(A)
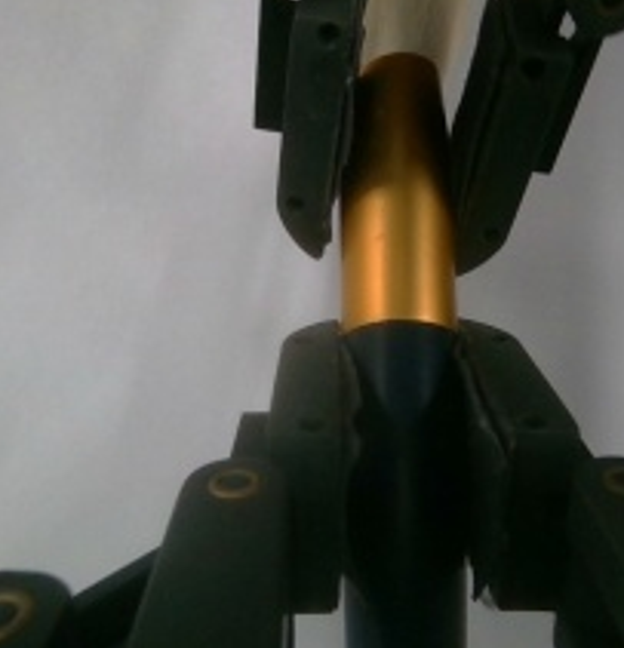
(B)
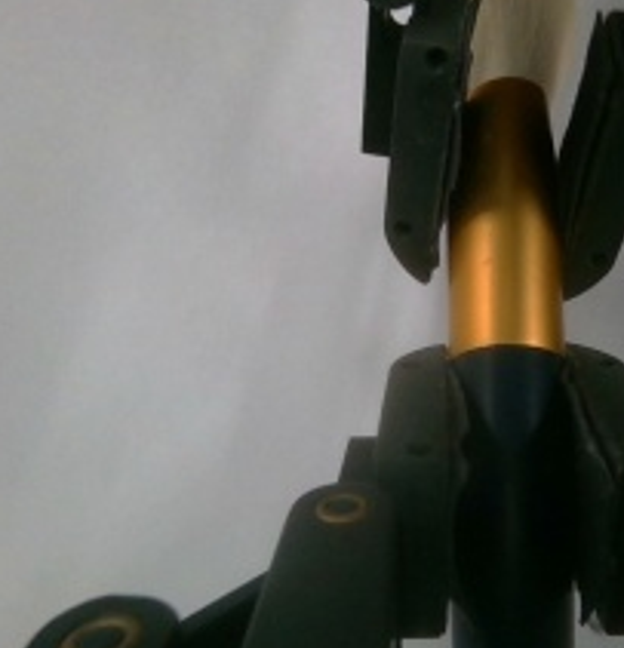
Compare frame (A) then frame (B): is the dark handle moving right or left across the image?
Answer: right
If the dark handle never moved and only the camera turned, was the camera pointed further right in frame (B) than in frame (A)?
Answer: no
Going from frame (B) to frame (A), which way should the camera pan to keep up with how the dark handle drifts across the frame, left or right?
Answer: left
